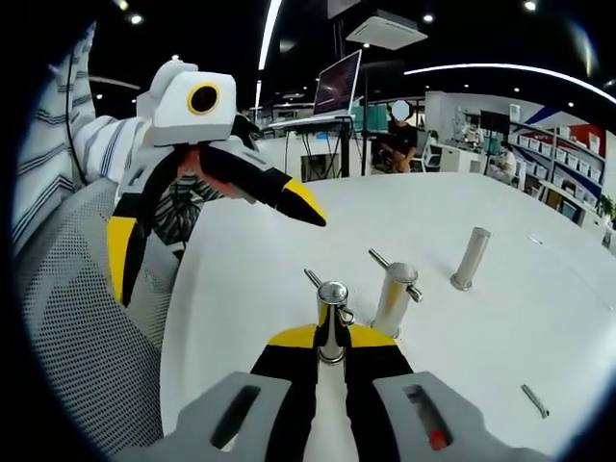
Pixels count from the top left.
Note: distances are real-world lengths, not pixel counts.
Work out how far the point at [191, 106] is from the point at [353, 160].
The distance is about 202.7 cm.
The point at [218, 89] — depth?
11.5 cm, roughly.
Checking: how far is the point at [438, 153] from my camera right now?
I'd estimate 280.6 cm.
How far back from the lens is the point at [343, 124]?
It's about 55.1 cm away.
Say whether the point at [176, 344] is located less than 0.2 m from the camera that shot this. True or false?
True.
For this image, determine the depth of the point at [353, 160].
I'd say 197.2 cm.
